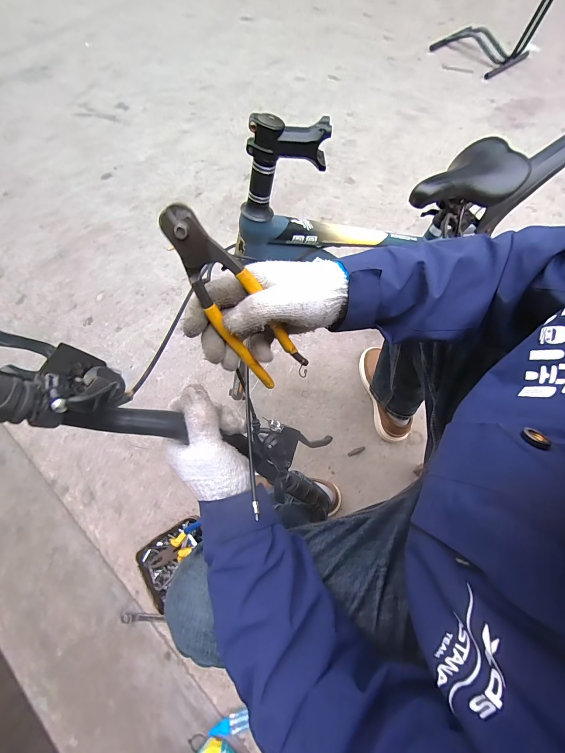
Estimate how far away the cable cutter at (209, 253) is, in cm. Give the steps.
Edges: (164, 208), (273, 387)
Physical size parallel to the image plane: about 19.9 cm
Apparent size = sqrt((273 - 164)^2 + (387 - 208)^2) = 210 px
Focal length: about 310 px
Depth = focal length * physical size / apparent size = 310 * 19.9 / 210 = 29.4 cm
